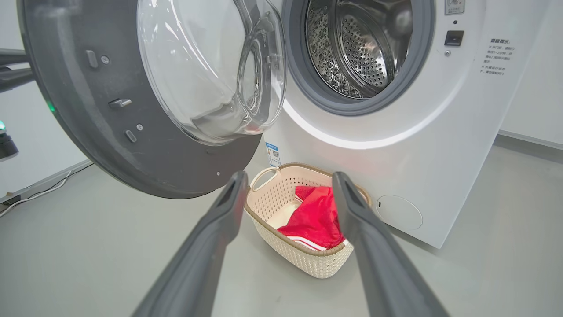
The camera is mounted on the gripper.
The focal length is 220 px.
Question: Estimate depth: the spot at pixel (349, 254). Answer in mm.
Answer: 466 millimetres

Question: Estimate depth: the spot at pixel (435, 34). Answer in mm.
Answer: 310 millimetres

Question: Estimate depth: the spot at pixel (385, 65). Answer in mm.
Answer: 672 millimetres

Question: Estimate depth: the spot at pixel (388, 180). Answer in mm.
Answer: 480 millimetres

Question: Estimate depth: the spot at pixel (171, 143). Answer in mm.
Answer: 301 millimetres

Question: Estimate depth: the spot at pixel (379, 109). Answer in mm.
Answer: 436 millimetres

